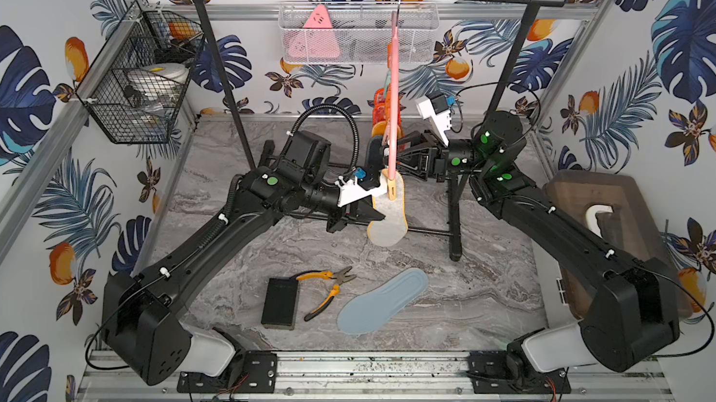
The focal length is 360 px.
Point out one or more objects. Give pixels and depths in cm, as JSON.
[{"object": "aluminium base rail", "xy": [348, 375], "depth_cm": 77.1}, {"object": "brown plastic toolbox", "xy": [616, 208], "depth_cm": 81.9}, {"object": "pink triangle item", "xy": [316, 40], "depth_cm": 88.9}, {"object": "yellow handled pliers", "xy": [341, 276], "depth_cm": 88.4}, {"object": "small black box", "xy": [280, 299], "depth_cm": 82.6}]
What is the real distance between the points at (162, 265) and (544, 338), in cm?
60.2
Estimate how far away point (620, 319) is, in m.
0.42
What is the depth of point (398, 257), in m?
0.93
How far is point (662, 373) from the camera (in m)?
0.77
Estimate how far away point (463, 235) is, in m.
0.97
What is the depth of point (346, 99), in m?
1.22
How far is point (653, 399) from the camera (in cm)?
73.4
